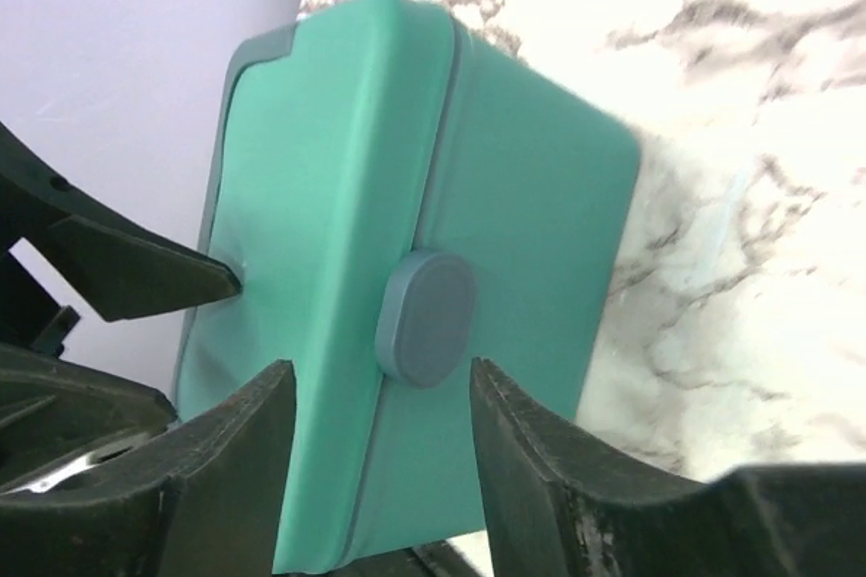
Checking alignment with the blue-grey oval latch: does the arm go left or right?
Right.
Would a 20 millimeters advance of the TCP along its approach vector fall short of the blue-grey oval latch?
Yes.
